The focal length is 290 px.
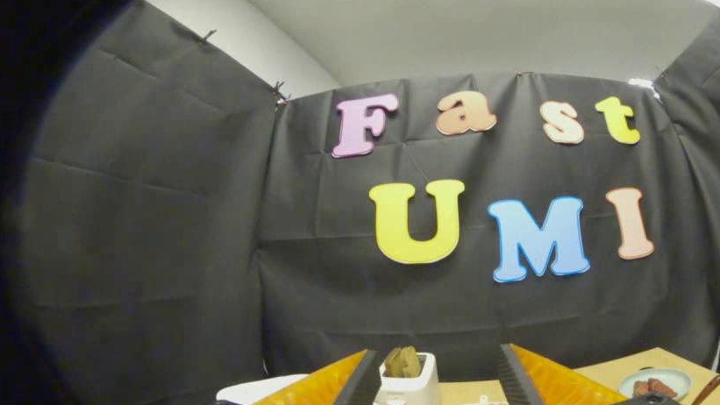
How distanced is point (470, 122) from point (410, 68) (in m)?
2.260

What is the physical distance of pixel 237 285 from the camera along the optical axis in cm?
109.0

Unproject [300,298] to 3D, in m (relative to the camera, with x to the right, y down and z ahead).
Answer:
(-0.265, 0.435, 1.086)

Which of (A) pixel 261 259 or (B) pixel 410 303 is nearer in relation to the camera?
(B) pixel 410 303

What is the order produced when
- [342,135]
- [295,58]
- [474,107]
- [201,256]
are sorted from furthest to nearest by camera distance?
[295,58] > [342,135] > [474,107] > [201,256]

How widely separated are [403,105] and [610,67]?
2.530 m

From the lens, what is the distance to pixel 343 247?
1.087 metres

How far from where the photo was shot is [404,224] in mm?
1016

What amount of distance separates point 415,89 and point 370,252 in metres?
0.900

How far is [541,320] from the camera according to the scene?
2.290 ft

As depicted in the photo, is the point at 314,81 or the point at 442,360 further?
the point at 314,81

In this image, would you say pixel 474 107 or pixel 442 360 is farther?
pixel 474 107

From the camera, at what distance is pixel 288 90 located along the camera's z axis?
1646mm

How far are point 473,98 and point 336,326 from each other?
1248mm

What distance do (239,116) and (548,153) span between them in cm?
139.0

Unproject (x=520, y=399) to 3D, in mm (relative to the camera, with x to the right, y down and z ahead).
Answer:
(60, 93, 74)

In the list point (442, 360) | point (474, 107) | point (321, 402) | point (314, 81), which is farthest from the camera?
point (314, 81)

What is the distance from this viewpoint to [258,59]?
2.146m

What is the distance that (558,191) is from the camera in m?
0.824

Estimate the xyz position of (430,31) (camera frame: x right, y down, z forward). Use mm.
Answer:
(541, -1962, 2275)

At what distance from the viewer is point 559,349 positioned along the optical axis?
24.74 inches

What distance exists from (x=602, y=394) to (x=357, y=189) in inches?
44.22

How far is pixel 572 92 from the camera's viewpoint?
933 mm
